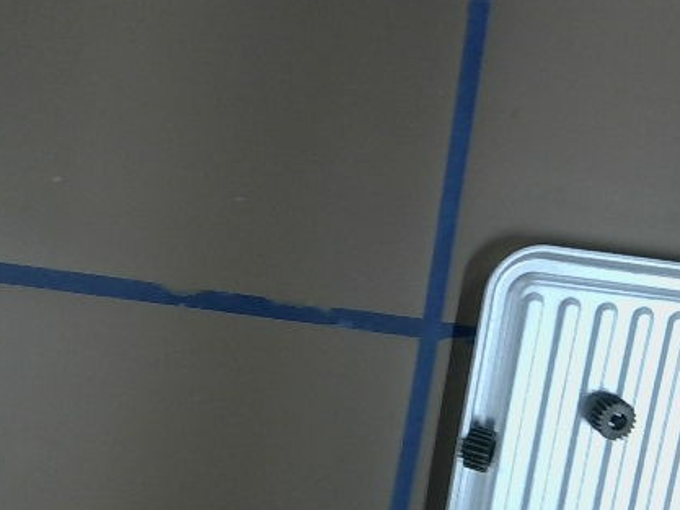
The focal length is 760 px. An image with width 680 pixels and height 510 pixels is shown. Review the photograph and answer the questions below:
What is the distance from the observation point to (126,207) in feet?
1.217

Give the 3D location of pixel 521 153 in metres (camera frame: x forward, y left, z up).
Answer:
(0.376, -0.090, 0.051)

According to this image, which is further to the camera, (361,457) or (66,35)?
(361,457)

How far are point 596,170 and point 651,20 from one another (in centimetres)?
7.8

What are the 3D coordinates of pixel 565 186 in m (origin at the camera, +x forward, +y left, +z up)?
(0.378, -0.114, 0.035)

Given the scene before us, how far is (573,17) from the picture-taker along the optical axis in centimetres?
36.9

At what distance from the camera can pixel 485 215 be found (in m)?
0.378

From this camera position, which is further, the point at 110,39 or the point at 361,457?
the point at 361,457

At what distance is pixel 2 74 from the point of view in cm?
36.1

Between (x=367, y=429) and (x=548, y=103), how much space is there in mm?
189

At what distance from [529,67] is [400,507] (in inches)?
9.26

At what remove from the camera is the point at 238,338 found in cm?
38.1

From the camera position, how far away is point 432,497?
395 millimetres

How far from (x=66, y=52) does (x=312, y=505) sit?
0.251 m

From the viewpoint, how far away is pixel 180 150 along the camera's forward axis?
369mm

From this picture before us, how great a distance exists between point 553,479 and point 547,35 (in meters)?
0.230

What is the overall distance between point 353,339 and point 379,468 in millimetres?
70

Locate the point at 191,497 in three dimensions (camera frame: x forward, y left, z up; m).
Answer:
(0.389, 0.075, -0.124)

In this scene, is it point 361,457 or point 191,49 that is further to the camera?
point 361,457

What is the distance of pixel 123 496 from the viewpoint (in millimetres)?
388

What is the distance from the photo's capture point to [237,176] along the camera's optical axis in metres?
0.371
